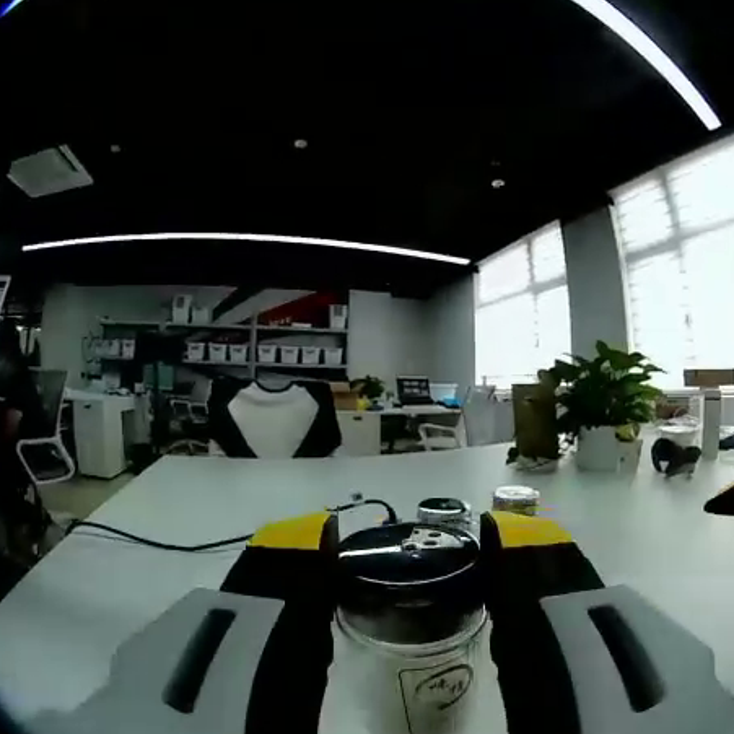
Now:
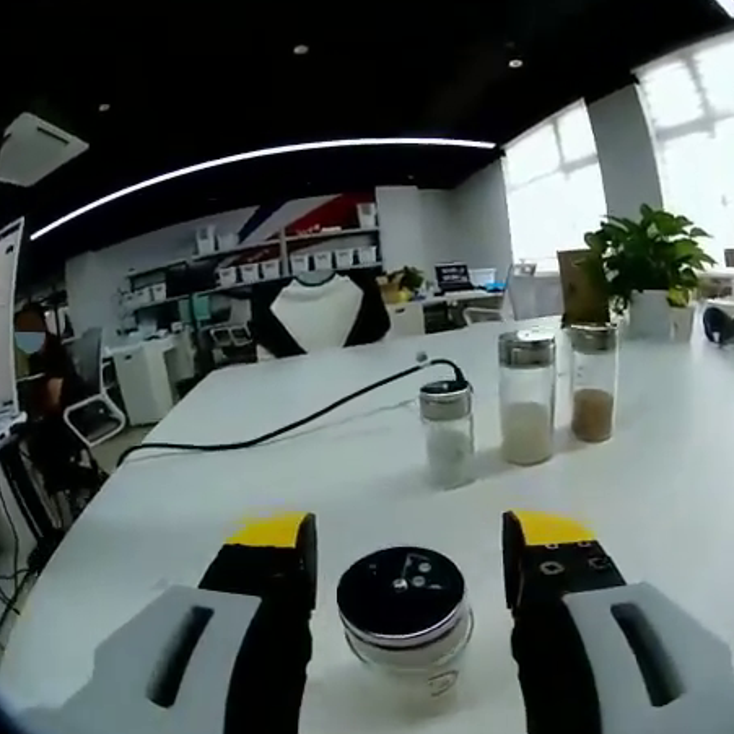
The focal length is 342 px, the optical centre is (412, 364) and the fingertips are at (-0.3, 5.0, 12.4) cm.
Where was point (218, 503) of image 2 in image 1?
[158, 599]
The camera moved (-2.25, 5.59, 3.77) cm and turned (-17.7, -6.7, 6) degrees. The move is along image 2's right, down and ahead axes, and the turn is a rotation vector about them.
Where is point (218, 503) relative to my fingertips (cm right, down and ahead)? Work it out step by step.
Same point in image 1: (158, 599)
Lens distortion: too large to triangulate
Estimated depth ≈ 27.7 cm
Right of the camera ≈ -19.0 cm
Down from the camera ≈ 13.7 cm
From the fingertips = (right, down, depth) − fingertips = (-19.0, 13.7, 27.7) − (-0.3, 5.0, 12.4) = (-18.7, 8.7, 15.3) cm
Would the fingertips close on that exact spot? no
